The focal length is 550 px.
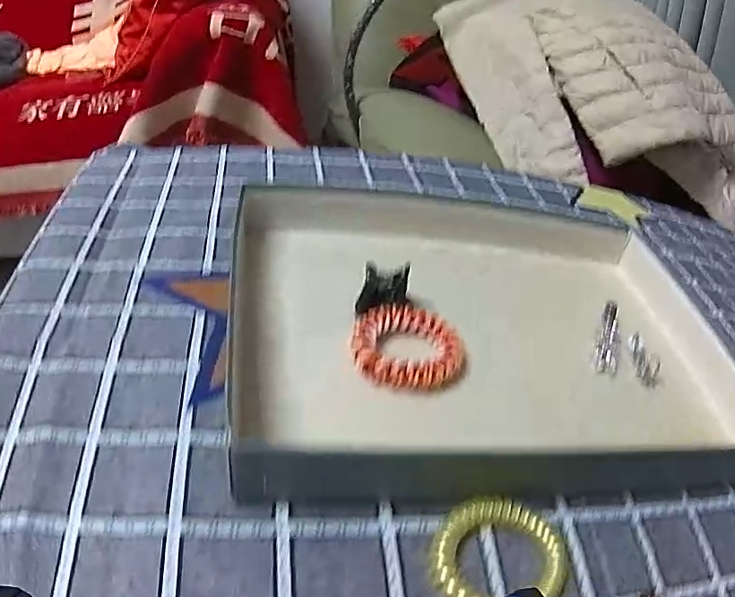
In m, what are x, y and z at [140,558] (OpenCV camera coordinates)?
(-0.078, 0.089, 0.164)

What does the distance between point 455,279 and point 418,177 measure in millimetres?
161

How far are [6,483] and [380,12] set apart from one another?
4.053 feet

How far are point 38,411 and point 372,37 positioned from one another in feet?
3.71

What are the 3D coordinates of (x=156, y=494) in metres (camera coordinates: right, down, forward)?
(-0.079, 0.072, 0.188)

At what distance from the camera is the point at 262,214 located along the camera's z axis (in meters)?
0.35

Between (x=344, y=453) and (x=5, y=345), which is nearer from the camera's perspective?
(x=344, y=453)

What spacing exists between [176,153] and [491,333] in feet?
1.03

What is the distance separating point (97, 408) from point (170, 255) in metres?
0.13

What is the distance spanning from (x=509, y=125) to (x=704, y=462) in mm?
640

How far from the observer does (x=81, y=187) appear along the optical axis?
38.7 centimetres

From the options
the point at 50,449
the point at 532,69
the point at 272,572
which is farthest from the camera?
the point at 532,69

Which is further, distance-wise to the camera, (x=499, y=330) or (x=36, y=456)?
(x=499, y=330)

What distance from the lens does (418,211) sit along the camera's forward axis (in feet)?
1.20

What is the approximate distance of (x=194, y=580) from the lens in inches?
6.40

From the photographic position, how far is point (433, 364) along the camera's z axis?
0.26m

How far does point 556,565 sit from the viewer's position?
185 millimetres

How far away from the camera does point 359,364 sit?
0.25 metres

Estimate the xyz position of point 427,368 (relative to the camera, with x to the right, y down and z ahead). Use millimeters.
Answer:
(28, 32, 255)

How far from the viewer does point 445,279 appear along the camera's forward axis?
1.112ft

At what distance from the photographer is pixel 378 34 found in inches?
44.84

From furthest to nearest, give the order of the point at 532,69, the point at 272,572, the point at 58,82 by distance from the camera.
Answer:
the point at 58,82 > the point at 532,69 > the point at 272,572

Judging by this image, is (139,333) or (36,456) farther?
(139,333)
